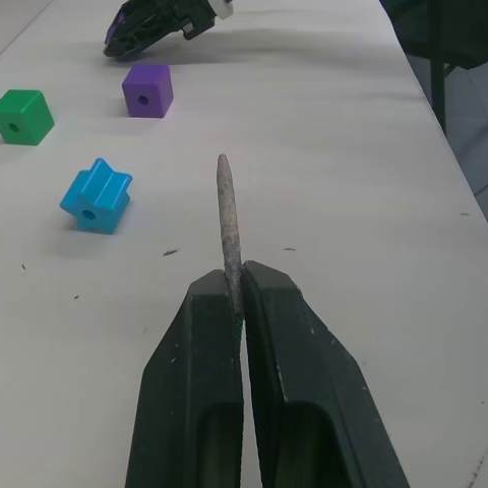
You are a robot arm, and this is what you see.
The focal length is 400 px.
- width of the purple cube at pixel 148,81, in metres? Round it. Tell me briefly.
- The purple cube at pixel 148,81 has a width of 0.03 m.
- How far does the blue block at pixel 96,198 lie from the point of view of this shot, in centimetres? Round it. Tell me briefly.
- Measured from the camera, the blue block at pixel 96,198 is 18 cm away.
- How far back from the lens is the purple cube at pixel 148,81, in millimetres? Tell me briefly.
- In camera coordinates, the purple cube at pixel 148,81 has a depth of 250 mm.
